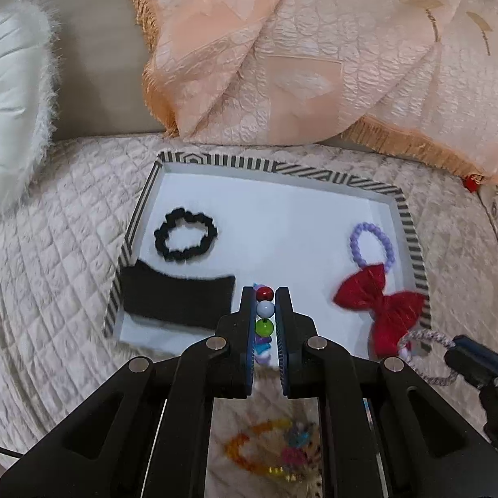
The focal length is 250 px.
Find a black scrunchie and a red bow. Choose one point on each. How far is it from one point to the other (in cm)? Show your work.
Black scrunchie: at (161, 233), depth ≈ 25.6 cm
Red bow: at (396, 312), depth ≈ 23.3 cm
Gap in the image plane ≈ 26.6 cm
Depth gap = 25.6 − 23.3 = 2.3 cm
Straight-line distance = √(gap in the image plane² + depth gap²) = √(26.6² + 2.3²) = 26.7 cm
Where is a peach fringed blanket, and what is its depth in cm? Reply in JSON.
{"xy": [409, 63], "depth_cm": 23.3}
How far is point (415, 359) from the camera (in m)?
0.232
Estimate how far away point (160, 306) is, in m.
0.207
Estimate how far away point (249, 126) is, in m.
0.336
